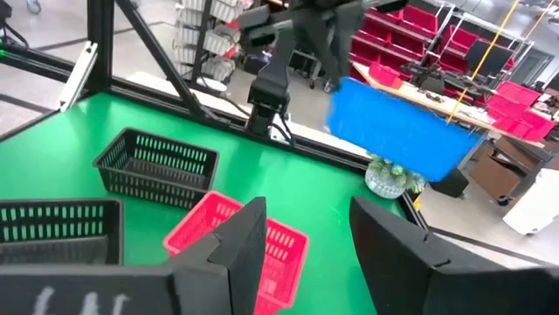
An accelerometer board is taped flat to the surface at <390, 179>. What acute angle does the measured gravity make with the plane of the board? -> Around 21 deg
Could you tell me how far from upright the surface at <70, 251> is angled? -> Around 89 deg
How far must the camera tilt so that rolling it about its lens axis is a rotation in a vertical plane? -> Around 31 deg
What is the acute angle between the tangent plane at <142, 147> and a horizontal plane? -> Around 76 deg
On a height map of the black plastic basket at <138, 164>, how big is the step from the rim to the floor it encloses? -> Around 2.0 inches
